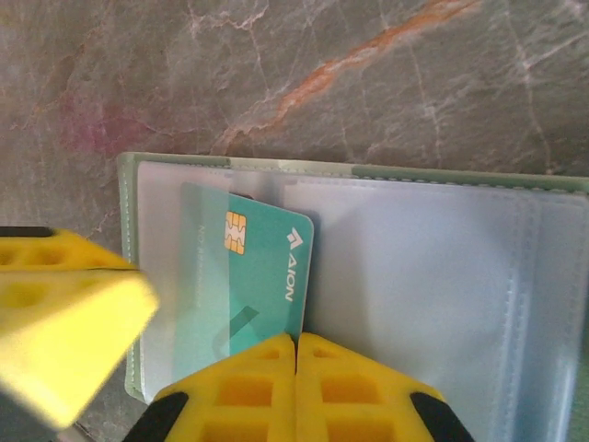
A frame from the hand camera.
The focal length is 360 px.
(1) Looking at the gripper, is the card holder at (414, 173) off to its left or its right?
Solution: right
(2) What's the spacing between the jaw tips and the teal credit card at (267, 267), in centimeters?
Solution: roughly 2.4cm
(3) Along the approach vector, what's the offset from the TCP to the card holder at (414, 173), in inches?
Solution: roughly 0.4in
